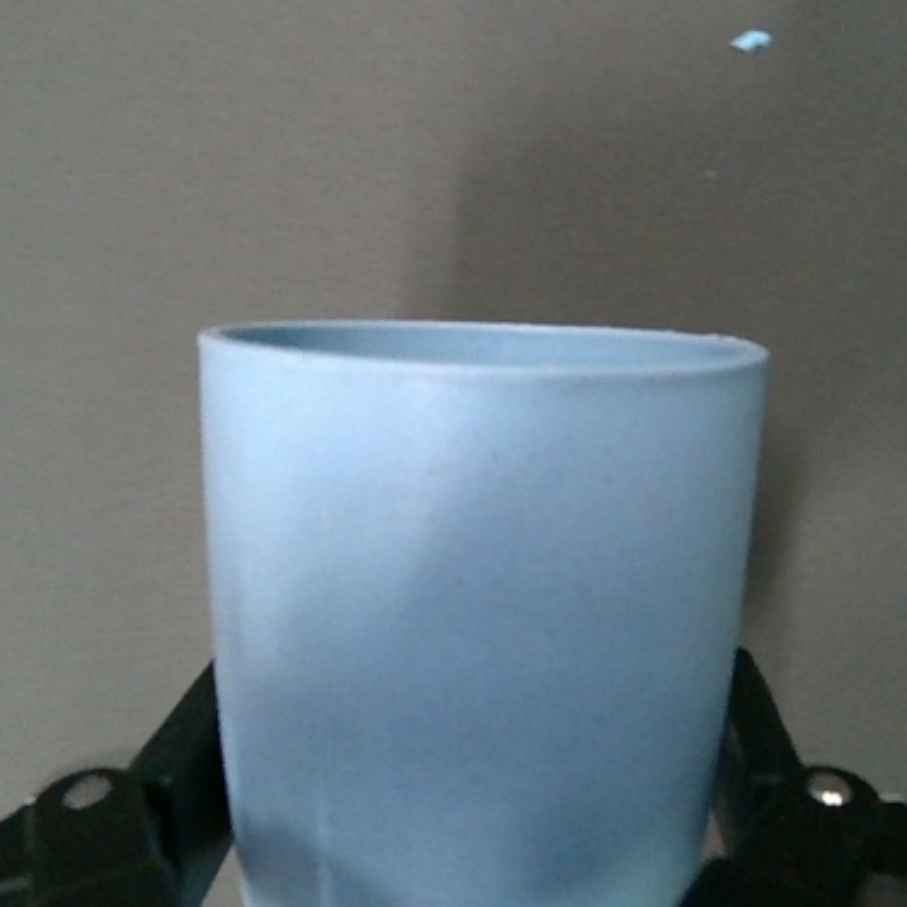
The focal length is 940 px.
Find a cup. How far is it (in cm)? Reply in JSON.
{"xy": [480, 528], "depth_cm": 10.5}
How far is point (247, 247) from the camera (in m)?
0.210
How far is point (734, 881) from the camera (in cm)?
8.8
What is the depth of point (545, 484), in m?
0.105
